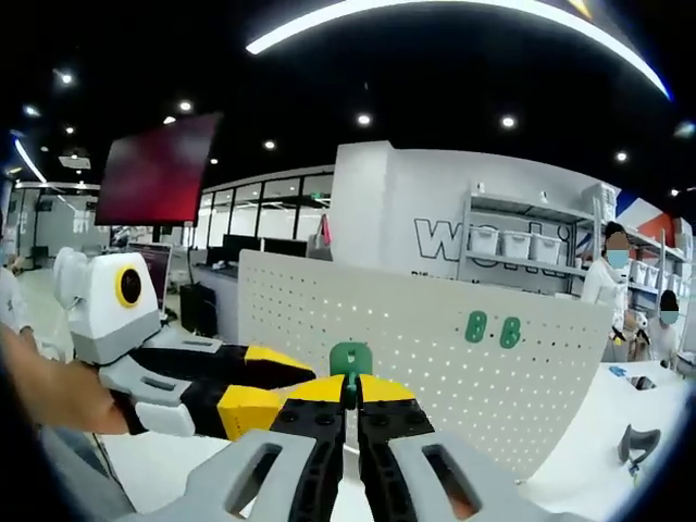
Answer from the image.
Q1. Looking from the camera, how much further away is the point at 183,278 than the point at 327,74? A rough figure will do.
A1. About 1.9 metres

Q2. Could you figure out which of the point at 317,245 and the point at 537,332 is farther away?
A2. The point at 317,245

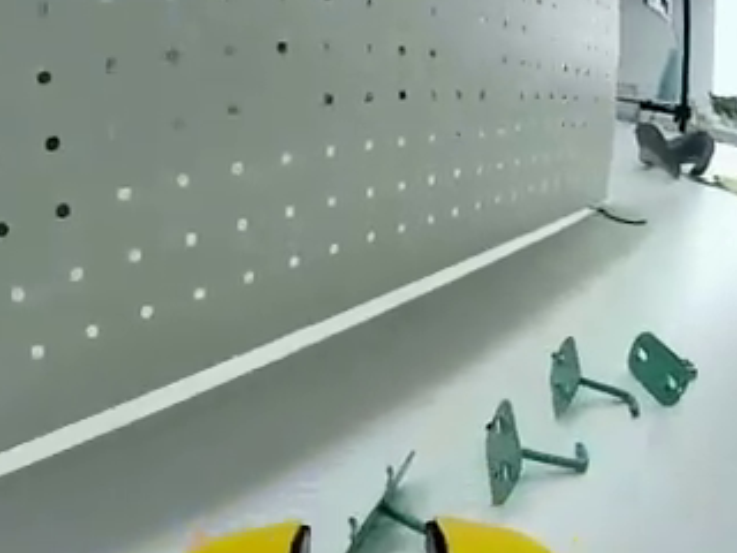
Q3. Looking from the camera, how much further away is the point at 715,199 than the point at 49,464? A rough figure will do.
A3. About 0.4 metres

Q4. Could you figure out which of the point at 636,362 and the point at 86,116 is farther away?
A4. The point at 636,362

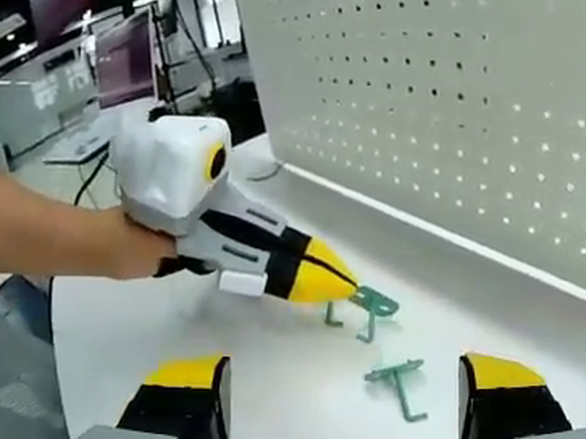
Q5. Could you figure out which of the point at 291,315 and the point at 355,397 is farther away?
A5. The point at 291,315

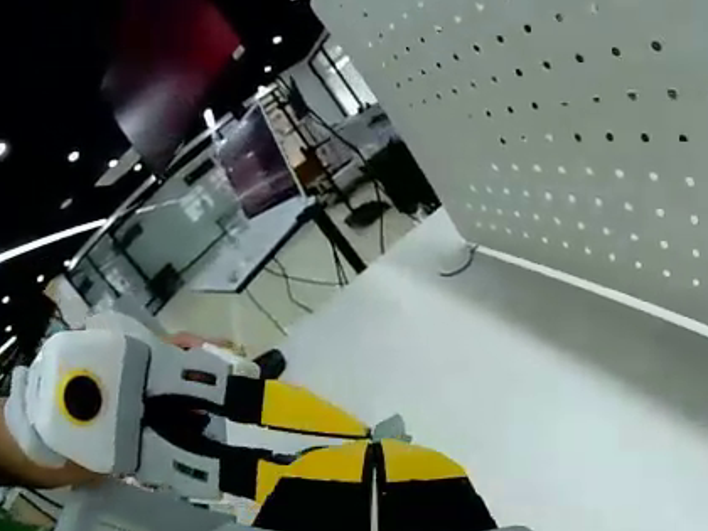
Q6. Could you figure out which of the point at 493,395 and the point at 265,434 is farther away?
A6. The point at 265,434

